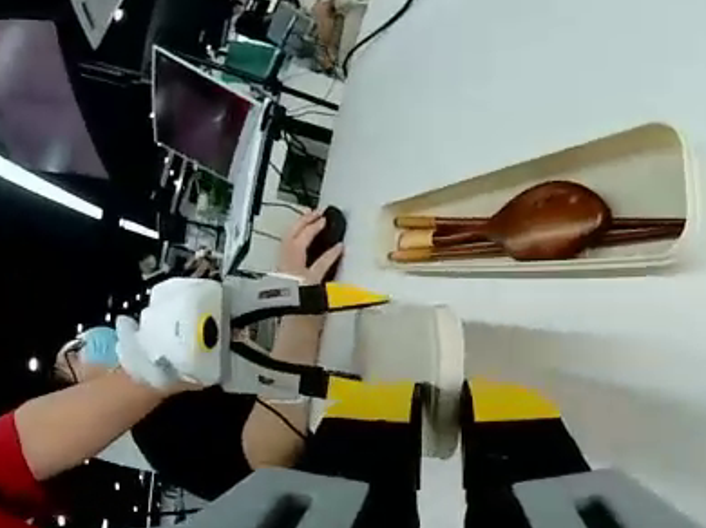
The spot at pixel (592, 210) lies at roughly 13.4 cm from the camera.
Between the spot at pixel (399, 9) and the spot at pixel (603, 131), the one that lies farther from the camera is the spot at pixel (399, 9).
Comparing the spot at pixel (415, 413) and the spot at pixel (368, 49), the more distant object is the spot at pixel (368, 49).
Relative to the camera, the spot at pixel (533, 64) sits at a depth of 19.7 cm.
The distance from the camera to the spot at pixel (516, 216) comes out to 17.5 cm.
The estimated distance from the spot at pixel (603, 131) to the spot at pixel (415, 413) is 15.3 cm.
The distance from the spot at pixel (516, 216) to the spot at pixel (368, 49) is 49.3 cm.
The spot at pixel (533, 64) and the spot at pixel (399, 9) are 32.6 cm apart.
